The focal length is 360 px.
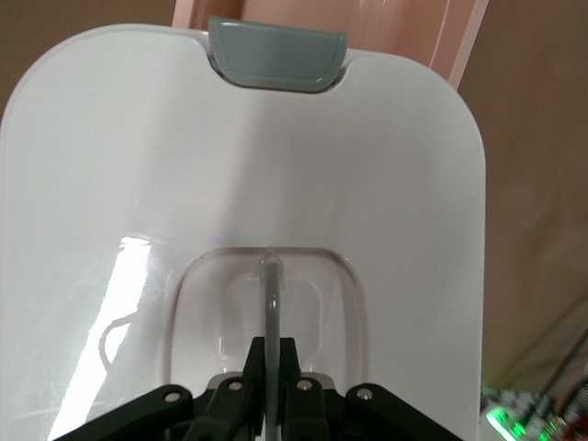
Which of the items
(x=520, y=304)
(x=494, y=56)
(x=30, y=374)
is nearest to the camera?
(x=30, y=374)

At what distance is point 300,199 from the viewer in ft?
0.574

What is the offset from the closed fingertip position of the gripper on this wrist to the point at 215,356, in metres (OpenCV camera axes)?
(-0.029, 0.002, 0.008)

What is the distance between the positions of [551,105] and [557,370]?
0.464 meters

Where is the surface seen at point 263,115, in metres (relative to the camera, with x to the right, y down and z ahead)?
(-0.016, -0.051, 0.167)

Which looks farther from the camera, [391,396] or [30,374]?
[30,374]

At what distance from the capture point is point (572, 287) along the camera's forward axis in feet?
1.926

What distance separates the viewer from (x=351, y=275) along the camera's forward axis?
181mm

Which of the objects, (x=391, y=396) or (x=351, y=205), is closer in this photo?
(x=391, y=396)

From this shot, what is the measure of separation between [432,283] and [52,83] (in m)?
0.196

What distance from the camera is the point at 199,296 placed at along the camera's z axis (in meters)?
0.171

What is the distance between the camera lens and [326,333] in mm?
180

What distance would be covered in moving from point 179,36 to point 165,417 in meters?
0.148

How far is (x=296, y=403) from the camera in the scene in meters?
0.106

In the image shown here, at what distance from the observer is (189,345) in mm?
171

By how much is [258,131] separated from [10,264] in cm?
11.9

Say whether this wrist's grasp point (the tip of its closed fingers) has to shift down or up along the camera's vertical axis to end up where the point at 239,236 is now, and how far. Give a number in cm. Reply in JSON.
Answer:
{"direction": "up", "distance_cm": 5.6}

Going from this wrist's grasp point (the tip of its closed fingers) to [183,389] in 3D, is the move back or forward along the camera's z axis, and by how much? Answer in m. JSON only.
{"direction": "back", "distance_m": 0.051}

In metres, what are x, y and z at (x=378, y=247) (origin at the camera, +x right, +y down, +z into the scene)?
(0.042, 0.012, 0.181)

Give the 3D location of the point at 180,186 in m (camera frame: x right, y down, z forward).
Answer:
(-0.054, -0.017, 0.164)

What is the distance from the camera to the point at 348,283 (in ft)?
0.595

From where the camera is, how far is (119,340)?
0.163 meters

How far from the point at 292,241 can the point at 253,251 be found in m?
0.020

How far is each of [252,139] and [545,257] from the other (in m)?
0.578

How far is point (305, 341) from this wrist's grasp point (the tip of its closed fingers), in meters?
0.020

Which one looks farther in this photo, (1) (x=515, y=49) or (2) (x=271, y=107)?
(1) (x=515, y=49)

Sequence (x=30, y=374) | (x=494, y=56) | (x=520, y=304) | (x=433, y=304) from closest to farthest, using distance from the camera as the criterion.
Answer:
(x=30, y=374) → (x=433, y=304) → (x=494, y=56) → (x=520, y=304)
